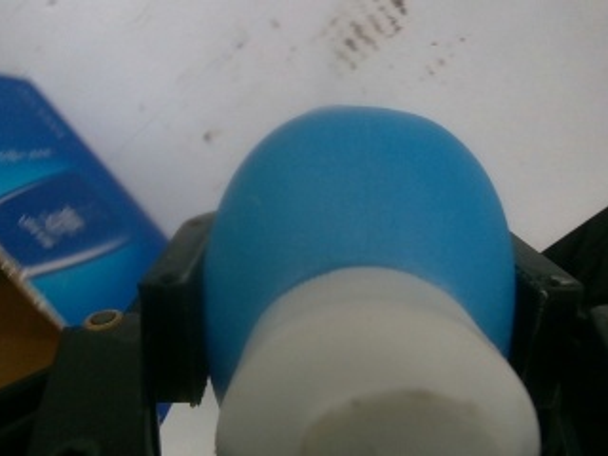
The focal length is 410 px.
(1) Give me the range from the camera to the bottle seen at (360, 236). Tell me briefly.
Solution: Depth: 70 mm.
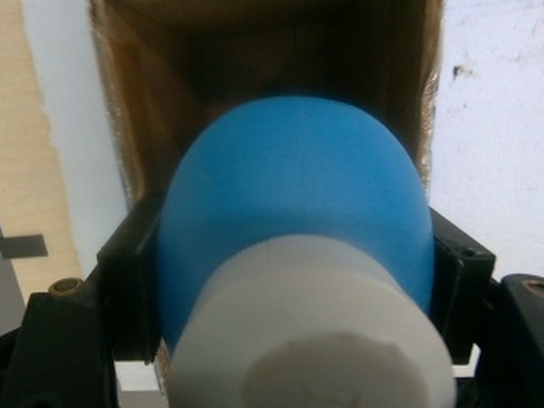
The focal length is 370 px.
(2) Give me the range from the camera to the blue bottle seen at (293, 199). Tell me briefly.
Solution: Depth: 71 mm.
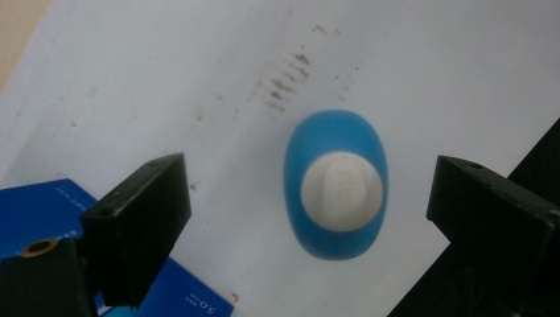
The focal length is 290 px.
(3) Give me the range from the camera to the bottle seen at (336, 189). Tell me briefly.
Solution: Depth: 107 mm.
